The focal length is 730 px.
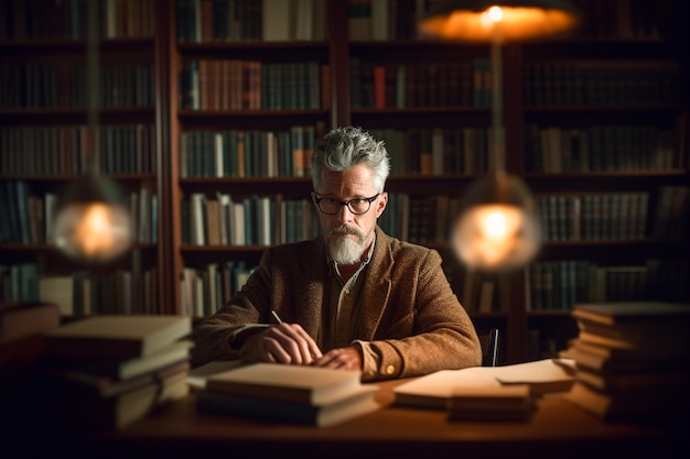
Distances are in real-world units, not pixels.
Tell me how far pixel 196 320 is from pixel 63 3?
1757 millimetres

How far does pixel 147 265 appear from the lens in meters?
3.96

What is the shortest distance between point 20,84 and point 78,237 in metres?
2.90

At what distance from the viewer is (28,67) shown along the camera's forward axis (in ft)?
12.1

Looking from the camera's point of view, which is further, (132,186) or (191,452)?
(132,186)

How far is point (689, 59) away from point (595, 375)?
3.00 meters

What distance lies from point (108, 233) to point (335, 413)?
48 cm

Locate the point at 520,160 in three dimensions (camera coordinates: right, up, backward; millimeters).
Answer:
(858, 339, -3561)

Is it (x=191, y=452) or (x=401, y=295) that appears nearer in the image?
(x=191, y=452)

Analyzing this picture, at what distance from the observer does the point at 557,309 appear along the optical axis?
11.9ft

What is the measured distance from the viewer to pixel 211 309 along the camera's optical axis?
369 cm

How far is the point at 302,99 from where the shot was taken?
3.65 meters

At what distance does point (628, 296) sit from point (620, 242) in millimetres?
275

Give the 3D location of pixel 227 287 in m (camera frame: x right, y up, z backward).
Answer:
(-0.60, -0.30, -3.71)

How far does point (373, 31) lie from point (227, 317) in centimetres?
206

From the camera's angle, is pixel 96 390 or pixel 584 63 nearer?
pixel 96 390

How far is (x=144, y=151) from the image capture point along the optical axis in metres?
3.68

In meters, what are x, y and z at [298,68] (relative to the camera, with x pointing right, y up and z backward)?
(-0.23, 0.80, -3.64)

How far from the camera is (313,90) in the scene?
3646 mm

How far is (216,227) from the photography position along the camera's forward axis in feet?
12.1

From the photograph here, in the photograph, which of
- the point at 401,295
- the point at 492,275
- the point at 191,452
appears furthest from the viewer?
the point at 492,275

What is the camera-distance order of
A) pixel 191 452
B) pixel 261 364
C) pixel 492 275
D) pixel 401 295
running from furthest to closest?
pixel 492 275 > pixel 401 295 > pixel 261 364 > pixel 191 452

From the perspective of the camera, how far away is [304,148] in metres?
3.66
